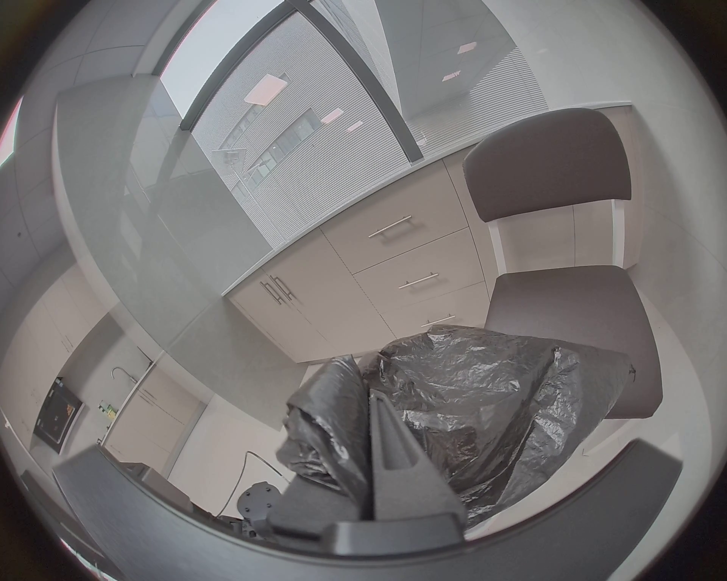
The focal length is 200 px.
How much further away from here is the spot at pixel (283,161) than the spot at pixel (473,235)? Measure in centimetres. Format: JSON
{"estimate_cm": 42.0}
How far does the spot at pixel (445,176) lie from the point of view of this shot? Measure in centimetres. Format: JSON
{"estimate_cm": 47.9}
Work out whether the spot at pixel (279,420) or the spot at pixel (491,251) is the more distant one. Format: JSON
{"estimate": "spot at pixel (279,420)"}
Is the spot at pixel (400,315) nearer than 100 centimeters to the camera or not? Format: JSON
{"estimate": true}
